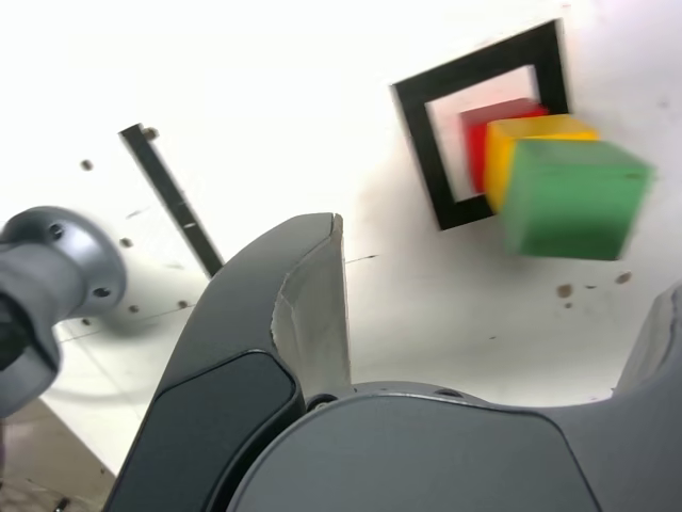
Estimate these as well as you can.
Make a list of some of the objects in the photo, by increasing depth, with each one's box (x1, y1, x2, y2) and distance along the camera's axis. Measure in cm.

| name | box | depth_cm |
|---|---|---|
| green cube | [501, 140, 653, 260] | 15.3 |
| yellow cube | [484, 114, 599, 212] | 19.7 |
| red cube | [459, 98, 548, 193] | 23.2 |

